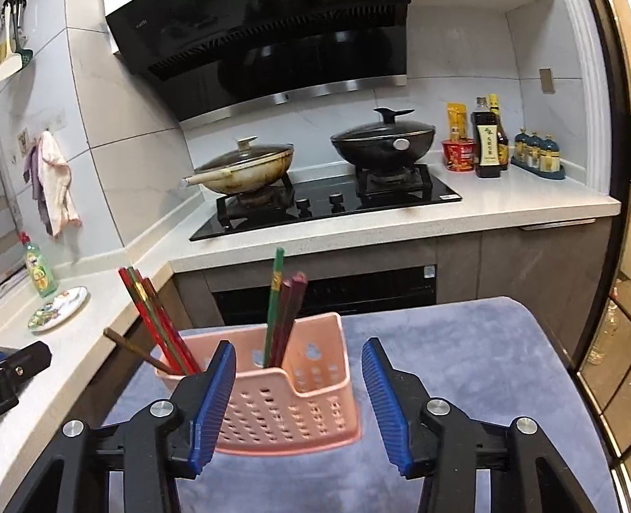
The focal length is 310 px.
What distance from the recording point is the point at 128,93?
2.612 feet

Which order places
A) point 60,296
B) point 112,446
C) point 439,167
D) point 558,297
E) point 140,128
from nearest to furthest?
point 112,446, point 60,296, point 558,297, point 140,128, point 439,167

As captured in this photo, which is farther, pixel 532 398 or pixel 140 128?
pixel 140 128

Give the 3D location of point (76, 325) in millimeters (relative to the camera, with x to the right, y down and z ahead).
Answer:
(-520, 147, 525)

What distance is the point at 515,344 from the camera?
1.212 ft

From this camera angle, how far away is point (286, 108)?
44.00 inches

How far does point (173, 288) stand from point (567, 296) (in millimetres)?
1179

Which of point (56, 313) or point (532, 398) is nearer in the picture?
point (532, 398)

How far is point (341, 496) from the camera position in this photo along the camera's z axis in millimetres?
246

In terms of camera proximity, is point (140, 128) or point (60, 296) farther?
point (140, 128)

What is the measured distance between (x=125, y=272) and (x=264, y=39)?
91.3 centimetres

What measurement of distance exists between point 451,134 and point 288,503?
1233mm

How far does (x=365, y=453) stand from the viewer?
0.950ft

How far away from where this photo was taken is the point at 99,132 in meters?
0.669

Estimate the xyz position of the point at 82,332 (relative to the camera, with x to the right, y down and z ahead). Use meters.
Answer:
(-0.476, 0.152, 0.497)

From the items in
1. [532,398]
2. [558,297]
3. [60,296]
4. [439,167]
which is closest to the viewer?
[532,398]

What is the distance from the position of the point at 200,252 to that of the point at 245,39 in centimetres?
68.9

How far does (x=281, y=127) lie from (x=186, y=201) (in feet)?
1.555

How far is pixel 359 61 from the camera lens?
0.925m

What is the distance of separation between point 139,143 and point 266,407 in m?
0.955

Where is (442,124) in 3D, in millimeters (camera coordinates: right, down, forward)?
(512, -529, 1099)

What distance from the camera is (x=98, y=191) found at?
2.258ft

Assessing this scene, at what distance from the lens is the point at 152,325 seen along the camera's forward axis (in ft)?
0.928
